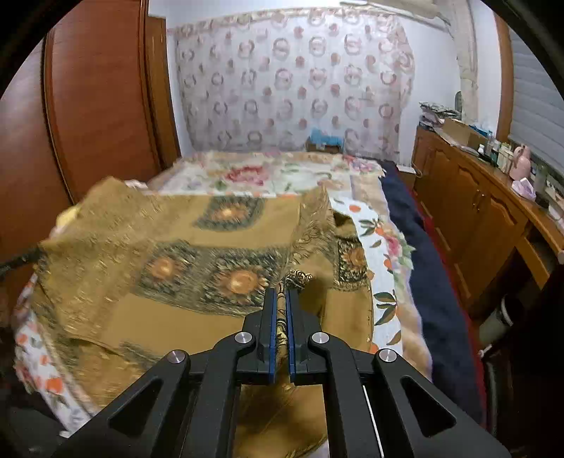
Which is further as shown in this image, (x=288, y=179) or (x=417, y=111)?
(x=417, y=111)

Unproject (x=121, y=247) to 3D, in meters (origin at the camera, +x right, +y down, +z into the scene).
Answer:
(-0.261, 0.008, 0.298)

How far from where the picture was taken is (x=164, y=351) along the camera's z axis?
18.2 centimetres

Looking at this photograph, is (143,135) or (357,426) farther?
(143,135)

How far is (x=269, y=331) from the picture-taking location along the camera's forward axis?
0.277 feet

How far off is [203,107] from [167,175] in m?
1.173

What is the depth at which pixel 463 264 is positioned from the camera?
3.224ft

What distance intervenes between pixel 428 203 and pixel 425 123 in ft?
2.361

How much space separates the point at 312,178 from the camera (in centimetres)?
105.3

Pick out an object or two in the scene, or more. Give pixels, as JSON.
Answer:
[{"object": "bed sheet", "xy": [381, 247]}, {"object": "wooden wardrobe", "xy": [99, 106]}, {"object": "wooden cabinet", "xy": [476, 211]}, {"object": "gold-brown patterned garment", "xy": [169, 254]}]

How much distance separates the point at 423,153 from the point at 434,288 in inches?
61.41

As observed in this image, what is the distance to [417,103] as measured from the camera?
1.415 m

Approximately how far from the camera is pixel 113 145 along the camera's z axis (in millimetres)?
824

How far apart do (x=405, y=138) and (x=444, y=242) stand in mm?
1056

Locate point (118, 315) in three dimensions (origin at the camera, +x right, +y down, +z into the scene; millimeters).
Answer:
(-204, 91, 214)

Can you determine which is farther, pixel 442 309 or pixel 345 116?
pixel 345 116

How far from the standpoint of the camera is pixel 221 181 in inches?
41.91

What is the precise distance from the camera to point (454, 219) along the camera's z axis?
111.1cm
